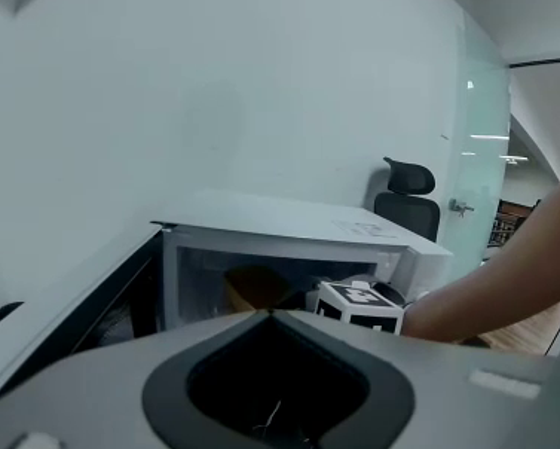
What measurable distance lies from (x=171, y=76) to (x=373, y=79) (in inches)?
36.18

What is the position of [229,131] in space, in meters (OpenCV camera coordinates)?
(-0.197, -0.360, 0.811)

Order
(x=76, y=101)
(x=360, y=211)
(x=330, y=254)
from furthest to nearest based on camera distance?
(x=76, y=101), (x=360, y=211), (x=330, y=254)

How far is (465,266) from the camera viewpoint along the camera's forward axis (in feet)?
5.170

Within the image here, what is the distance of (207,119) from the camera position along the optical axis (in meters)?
0.773

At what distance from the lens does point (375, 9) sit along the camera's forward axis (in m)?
0.814

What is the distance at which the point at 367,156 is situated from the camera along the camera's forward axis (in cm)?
103.0

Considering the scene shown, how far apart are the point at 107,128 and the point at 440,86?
175.8 centimetres

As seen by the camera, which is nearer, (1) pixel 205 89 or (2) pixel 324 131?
(1) pixel 205 89

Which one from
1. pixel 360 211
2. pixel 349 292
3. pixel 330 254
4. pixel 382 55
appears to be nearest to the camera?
pixel 349 292

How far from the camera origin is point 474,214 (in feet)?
4.716

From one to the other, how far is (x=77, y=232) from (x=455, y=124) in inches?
84.47

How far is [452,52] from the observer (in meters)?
1.025

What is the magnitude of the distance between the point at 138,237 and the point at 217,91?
765 millimetres

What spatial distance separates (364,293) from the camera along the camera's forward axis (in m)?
0.225

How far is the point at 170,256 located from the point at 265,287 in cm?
26.1

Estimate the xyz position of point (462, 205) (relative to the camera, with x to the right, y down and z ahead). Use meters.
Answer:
(1.170, -0.098, 1.207)

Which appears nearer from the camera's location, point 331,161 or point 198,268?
point 198,268

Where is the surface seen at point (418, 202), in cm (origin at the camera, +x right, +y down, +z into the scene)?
(70.2, -10.0, 103.4)

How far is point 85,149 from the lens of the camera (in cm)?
65.5

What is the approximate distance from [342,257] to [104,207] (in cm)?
89.8

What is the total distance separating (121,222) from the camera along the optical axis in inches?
30.77

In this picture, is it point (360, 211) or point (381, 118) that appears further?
point (381, 118)
